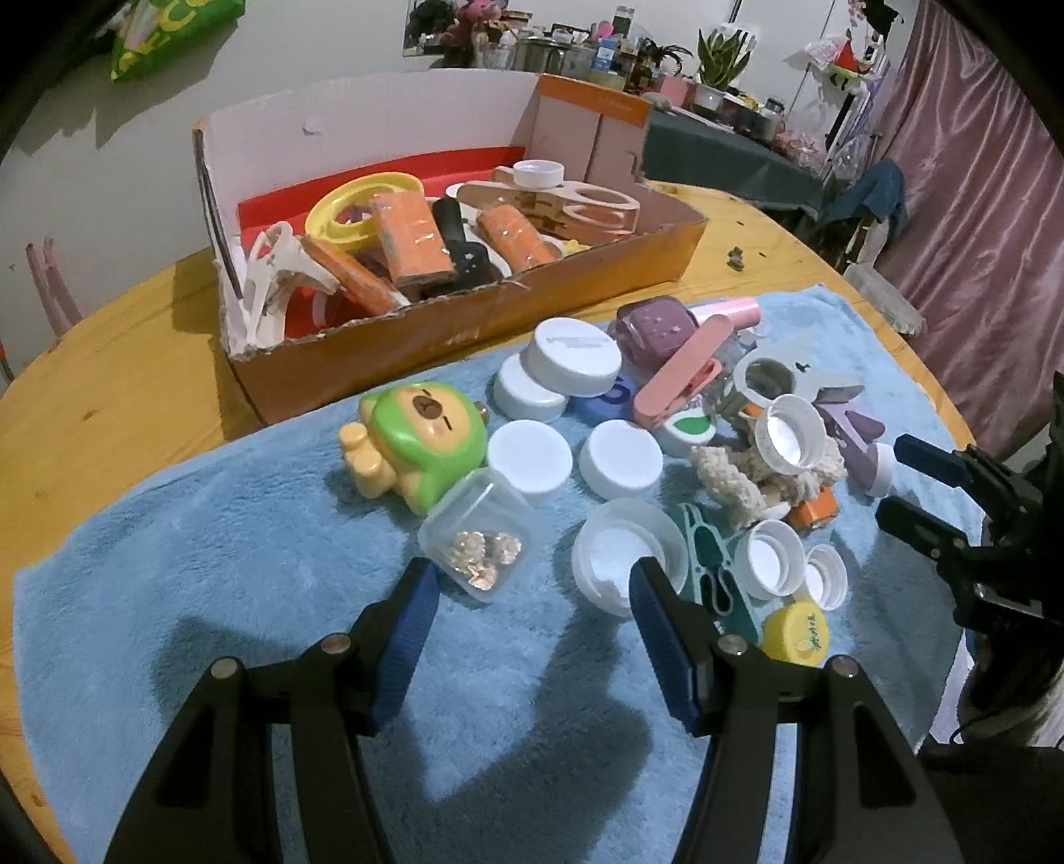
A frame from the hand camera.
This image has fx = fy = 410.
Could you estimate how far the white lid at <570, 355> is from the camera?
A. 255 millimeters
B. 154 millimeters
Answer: B.
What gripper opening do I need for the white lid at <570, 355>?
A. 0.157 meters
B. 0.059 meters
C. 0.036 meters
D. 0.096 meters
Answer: C.
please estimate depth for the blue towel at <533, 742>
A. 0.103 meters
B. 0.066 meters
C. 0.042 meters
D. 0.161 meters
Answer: A.
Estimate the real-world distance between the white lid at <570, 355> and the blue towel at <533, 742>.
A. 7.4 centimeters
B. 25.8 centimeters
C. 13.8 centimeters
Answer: C.
